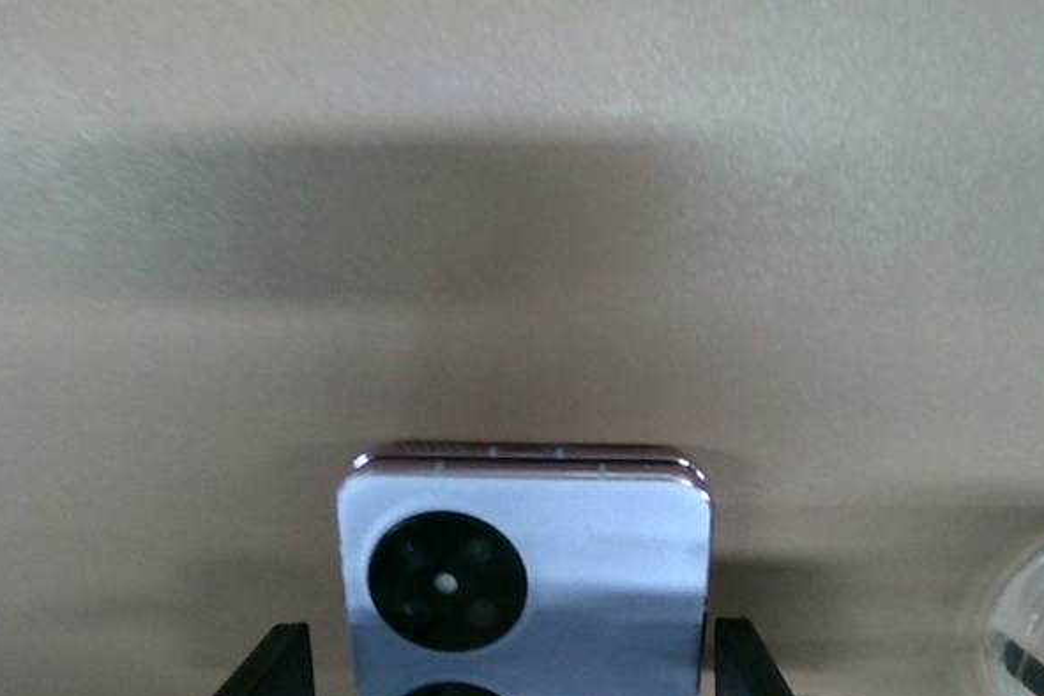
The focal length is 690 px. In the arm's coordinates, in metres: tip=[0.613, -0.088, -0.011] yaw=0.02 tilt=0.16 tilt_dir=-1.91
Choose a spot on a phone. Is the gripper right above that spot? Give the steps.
Phone: pixel (525, 580)
Spot straight below the gripper: (514, 633)
Error right in the image ≈ 0.005 m
Error up in the image ≈ 0.028 m
Image right, in the arm's axes = (cos(yaw), sin(yaw)) = (cos(0.02), sin(0.02)) = (1.000, 0.020)
Image up, in the arm's axes = (-sin(yaw), cos(yaw)) = (-0.020, 1.000)
Move = error right × image right + error up × image up = 0.005 × (1.000, 0.020) + 0.028 × (-0.020, 1.000) = (0.004, 0.028) m
New position = tip + move = (0.613, -0.088) + (0.004, 0.028) = (0.617, -0.060) m
Length of the move = √(0.004² + 0.028²) = 0.028 m
Lined up (within 0.02 m)? 0.028 ≥ 0.02, so no
